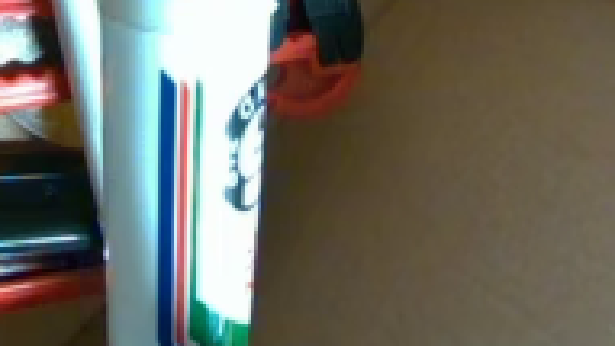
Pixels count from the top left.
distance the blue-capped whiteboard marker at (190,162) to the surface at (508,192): 103 mm.
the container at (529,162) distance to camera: 156 mm.
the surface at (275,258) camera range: 174 mm.
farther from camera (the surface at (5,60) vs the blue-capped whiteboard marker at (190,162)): The surface at (5,60).
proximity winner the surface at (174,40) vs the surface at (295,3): The surface at (174,40).
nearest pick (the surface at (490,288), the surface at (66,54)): The surface at (66,54).
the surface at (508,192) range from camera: 154 mm.
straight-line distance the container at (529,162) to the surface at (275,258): 57 mm.
